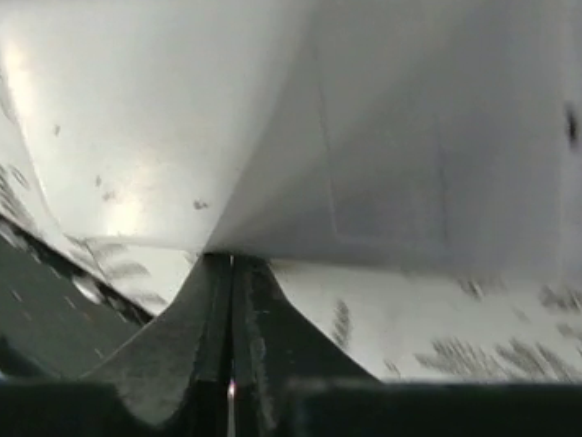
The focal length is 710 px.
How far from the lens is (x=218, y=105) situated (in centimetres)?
11.3

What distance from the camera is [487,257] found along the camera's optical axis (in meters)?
0.110

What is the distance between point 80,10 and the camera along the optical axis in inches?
4.48

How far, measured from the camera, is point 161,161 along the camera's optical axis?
124 millimetres

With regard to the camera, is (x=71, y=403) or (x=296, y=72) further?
(x=296, y=72)

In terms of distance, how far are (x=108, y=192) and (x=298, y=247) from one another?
38 mm

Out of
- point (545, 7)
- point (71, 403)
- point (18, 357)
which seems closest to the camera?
point (71, 403)

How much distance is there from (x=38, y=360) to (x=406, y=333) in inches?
4.19

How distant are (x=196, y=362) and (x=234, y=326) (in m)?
0.016

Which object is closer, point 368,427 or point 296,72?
point 368,427

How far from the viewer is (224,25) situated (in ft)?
0.345

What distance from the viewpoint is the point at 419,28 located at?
0.308ft

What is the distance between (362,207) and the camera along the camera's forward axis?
11.3 cm

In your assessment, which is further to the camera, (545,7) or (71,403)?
(545,7)

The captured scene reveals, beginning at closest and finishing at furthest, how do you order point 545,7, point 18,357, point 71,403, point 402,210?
point 71,403, point 545,7, point 402,210, point 18,357

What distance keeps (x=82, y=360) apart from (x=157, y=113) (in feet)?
0.331

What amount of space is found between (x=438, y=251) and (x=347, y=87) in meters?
0.030

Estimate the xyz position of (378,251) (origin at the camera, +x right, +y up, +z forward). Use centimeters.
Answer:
(1.4, -0.5, 11.7)

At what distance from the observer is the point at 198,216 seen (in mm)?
128

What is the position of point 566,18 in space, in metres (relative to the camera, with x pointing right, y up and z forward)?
(0.034, 0.025, 0.088)

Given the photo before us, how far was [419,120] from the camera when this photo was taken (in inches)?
3.97

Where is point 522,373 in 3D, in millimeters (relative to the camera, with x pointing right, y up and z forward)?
(44, -30, 143)
